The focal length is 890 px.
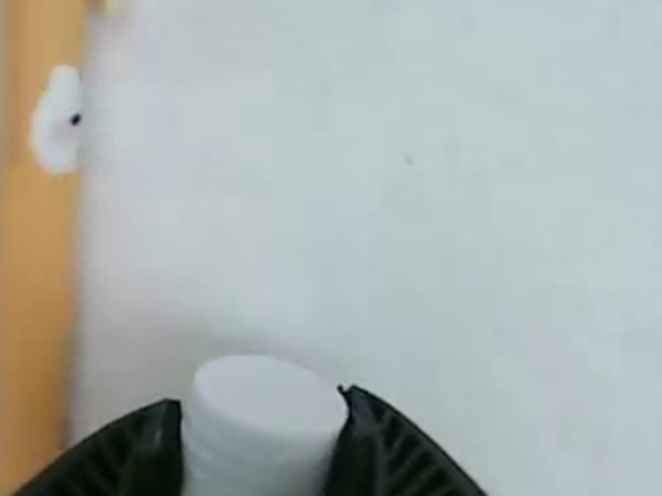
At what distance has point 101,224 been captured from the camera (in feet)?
0.393

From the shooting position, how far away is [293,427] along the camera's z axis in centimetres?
11.6

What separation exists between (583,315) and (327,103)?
0.046m

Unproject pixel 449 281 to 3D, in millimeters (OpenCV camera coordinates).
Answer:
(16, 5, 124)

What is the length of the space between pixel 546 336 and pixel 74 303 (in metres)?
0.067

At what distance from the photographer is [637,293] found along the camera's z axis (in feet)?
0.408

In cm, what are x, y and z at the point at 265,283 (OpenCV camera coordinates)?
(-0.9, 0.5, 12.4)

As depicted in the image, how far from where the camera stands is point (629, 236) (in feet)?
0.398

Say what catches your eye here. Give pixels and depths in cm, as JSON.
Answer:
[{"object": "orange pen", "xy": [46, 147], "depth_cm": 11.2}]

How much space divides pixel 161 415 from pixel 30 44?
1.97 inches

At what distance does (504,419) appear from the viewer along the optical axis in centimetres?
13.2

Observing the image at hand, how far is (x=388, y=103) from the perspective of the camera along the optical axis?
115 millimetres

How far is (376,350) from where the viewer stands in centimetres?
12.8

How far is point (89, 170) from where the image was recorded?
117 mm

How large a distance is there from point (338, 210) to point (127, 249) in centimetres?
2.9
